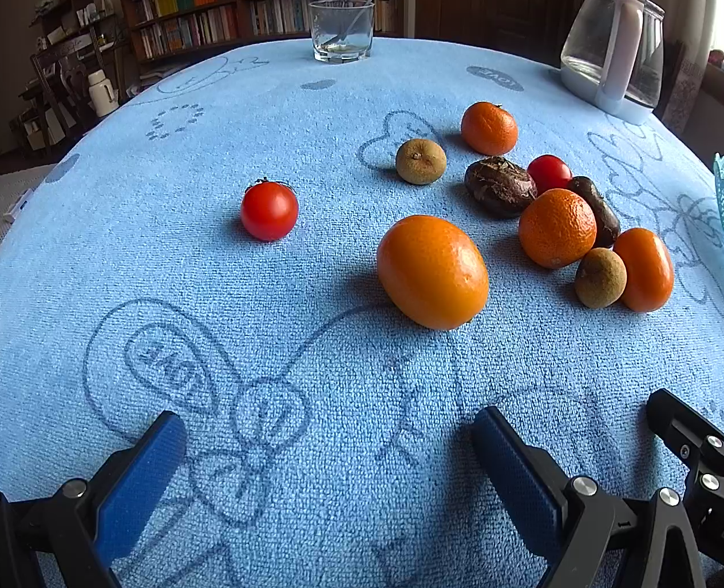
depth reading for the tomato at [269, 211] - 0.145 m
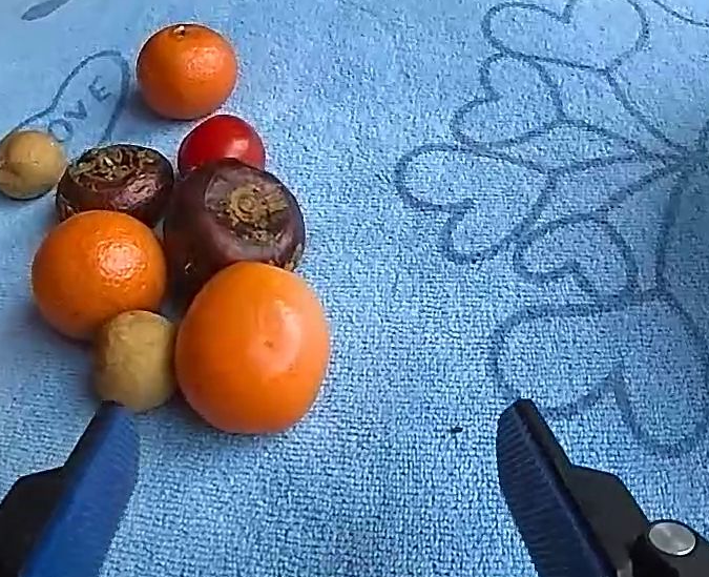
depth reading for the small tomato at [221, 143] - 0.200 m
